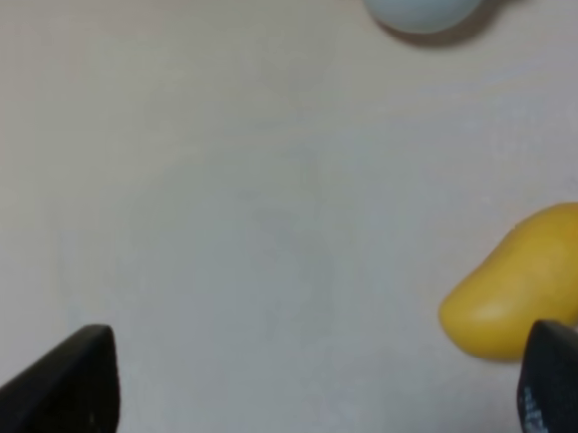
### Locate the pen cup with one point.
There isn't a pen cup in this view.

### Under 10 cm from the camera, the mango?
No.

